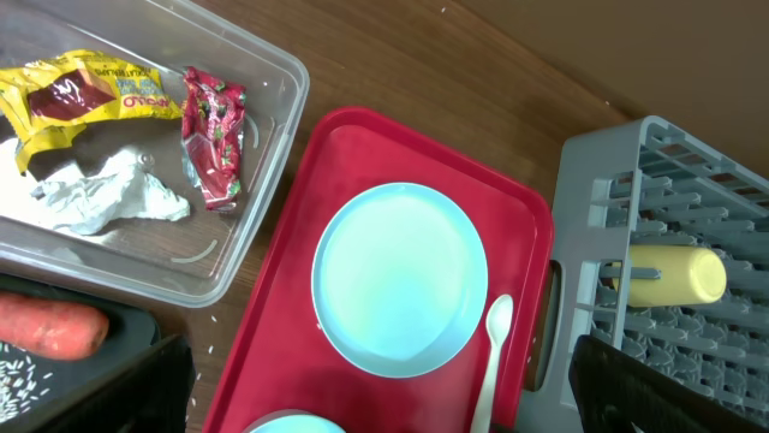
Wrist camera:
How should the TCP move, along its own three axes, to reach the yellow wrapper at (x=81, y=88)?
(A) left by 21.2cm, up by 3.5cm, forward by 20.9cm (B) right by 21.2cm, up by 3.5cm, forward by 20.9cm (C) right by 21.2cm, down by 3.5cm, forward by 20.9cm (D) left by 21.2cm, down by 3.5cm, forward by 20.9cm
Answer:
A
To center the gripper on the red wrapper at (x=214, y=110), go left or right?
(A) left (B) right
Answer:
A
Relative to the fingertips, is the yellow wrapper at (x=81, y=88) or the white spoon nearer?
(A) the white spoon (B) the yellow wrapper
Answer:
B
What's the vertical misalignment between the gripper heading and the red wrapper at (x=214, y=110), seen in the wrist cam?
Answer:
up by 1.0cm
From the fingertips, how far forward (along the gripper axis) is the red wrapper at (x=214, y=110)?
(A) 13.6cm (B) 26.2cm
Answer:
B
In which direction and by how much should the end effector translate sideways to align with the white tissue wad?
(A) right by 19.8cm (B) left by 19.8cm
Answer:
B
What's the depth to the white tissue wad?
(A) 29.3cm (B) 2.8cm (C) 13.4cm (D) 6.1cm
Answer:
A
